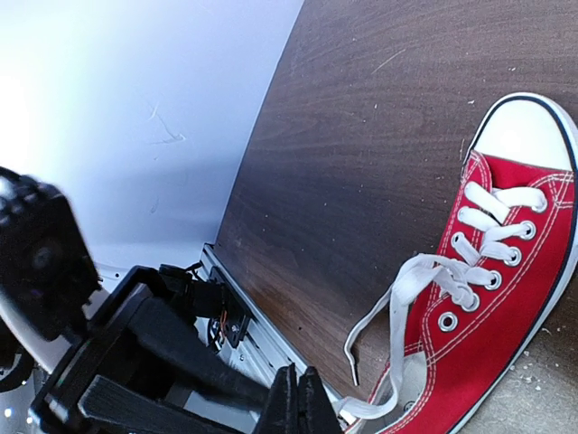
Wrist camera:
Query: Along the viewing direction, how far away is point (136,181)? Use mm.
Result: Close to 597 millimeters.
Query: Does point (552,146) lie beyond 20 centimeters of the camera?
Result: no
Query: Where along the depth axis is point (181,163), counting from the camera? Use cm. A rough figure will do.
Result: Close to 63 centimeters.
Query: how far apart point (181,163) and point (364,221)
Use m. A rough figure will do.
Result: That's roughly 0.47 meters.
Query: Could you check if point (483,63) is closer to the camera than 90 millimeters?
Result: no
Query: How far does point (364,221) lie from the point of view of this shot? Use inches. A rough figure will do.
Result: Roughly 12 inches from the viewpoint.
